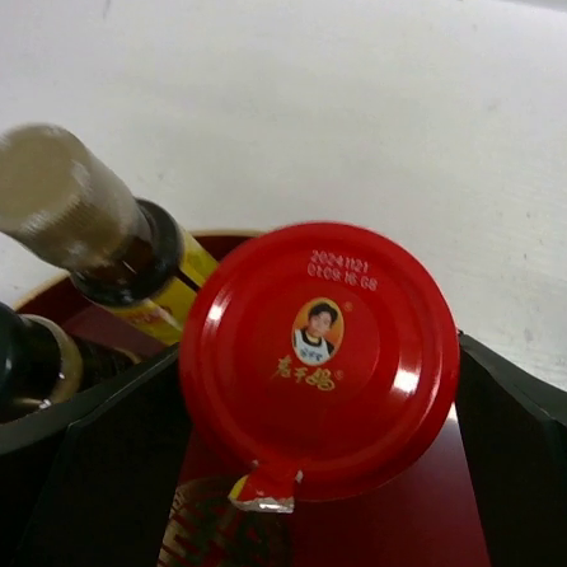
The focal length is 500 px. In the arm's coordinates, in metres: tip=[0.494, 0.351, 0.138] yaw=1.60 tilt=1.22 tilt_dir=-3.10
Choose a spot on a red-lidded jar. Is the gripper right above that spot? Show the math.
Red-lidded jar: pixel (319, 351)
Going straight down, the gripper lands at: (323, 350)
Error right in the picture: about 0.002 m
Error up in the picture: about -0.008 m
Picture right, in the arm's axes = (cos(yaw), sin(yaw)) = (cos(1.60), sin(1.60)) = (-0.029, 1.000)
Picture up, in the arm's axes = (-sin(yaw), cos(yaw)) = (-1.000, -0.029)
Move = error right * picture right + error up * picture up = 0.002 * (-0.029, 1.000) + (-0.008) * (-1.000, -0.029) = (0.008, 0.002) m
Target = tip + move = (0.494, 0.351) + (0.008, 0.002) = (0.502, 0.353) m
Distance to move = sqrt(0.008^2 + 0.002^2) = 0.008 m
Lined up (within 0.02 m)? 0.008 < 0.02, so yes
